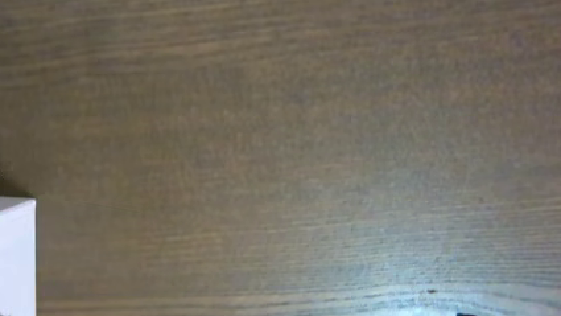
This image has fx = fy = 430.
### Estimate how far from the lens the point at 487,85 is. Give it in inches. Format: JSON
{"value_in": 10.6}

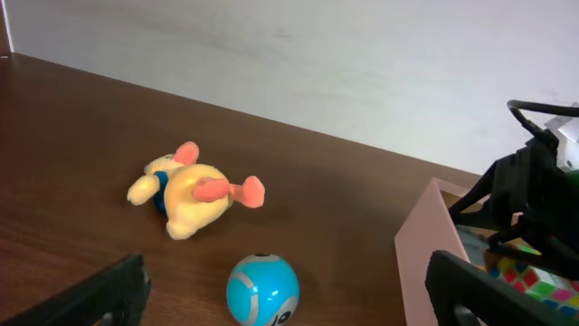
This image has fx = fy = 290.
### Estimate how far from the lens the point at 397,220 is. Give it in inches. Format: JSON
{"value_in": 16.7}

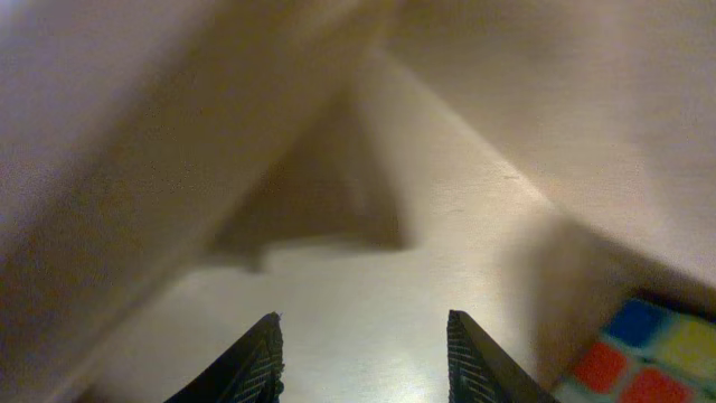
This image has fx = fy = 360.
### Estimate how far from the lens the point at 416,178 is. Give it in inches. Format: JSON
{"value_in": 4.8}

